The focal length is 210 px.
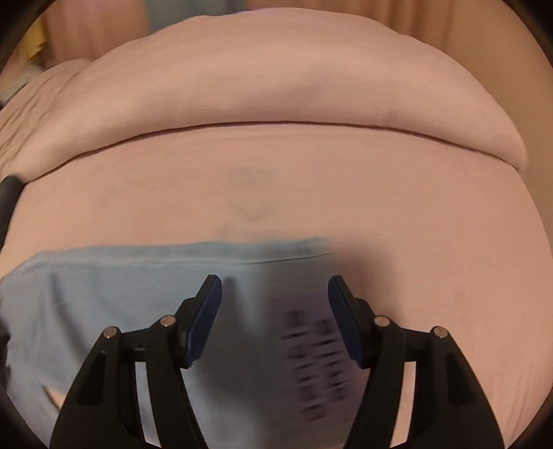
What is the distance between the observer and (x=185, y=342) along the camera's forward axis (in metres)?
0.07

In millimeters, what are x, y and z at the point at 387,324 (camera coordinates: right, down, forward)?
(45, 40, 71)

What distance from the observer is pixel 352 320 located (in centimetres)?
7.9

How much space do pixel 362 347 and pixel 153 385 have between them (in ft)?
0.23

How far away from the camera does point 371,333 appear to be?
0.07 m

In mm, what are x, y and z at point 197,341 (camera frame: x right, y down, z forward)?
(-32, 48, 74)

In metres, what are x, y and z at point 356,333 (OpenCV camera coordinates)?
(0.032, 0.042, 0.071)

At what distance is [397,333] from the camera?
6.4 centimetres

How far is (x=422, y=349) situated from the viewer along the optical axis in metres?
0.06

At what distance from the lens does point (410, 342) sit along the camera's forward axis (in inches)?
2.41

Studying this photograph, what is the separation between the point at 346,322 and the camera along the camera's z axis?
0.279ft

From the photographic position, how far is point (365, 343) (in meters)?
0.06

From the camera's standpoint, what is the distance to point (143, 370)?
10.8 cm
